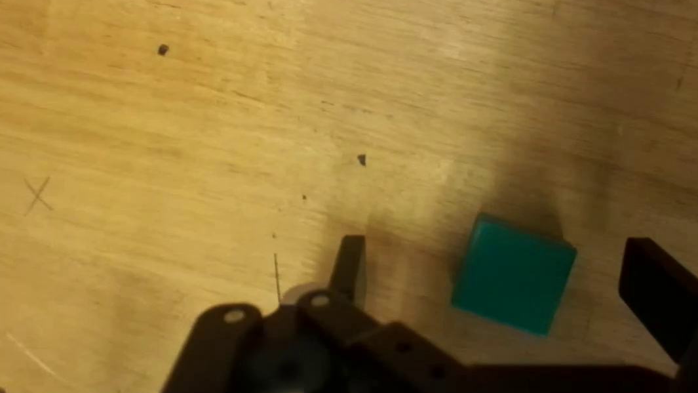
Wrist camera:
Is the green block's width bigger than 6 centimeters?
nope

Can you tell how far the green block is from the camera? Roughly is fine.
~16 centimeters

